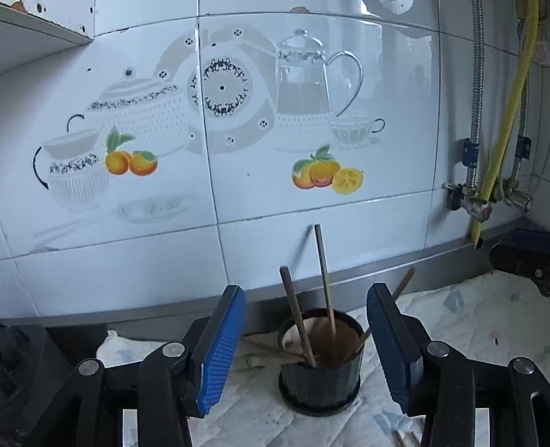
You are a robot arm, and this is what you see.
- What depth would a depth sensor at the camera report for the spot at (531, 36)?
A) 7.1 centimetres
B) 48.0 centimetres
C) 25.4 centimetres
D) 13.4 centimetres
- C)
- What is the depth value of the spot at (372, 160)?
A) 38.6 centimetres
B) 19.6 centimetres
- A)
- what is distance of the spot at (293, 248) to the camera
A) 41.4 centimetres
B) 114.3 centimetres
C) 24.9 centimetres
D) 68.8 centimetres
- A)
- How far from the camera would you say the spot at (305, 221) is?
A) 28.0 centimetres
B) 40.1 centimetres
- B)
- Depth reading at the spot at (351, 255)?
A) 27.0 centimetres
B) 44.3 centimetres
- B)
